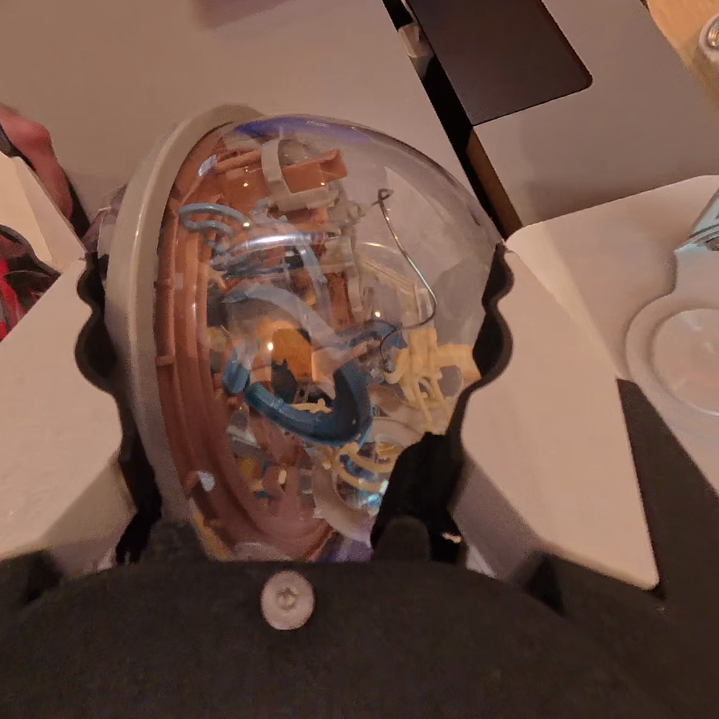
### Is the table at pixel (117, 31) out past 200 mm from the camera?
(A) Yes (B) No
A

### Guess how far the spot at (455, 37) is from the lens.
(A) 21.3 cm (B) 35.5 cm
B

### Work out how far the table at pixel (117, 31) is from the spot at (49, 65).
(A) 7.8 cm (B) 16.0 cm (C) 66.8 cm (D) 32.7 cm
A

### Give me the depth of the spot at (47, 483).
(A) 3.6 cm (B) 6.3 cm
B

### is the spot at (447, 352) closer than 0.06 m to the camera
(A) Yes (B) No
B

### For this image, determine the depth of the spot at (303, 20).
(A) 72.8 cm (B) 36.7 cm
B

